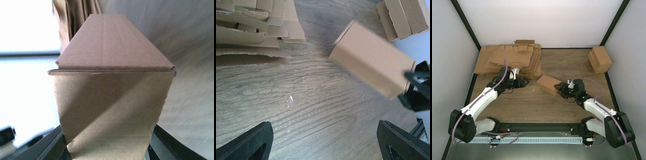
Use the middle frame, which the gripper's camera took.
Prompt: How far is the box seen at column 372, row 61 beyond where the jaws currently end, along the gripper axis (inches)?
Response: 7.7 inches.

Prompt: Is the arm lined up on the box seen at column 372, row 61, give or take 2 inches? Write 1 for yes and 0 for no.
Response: 0

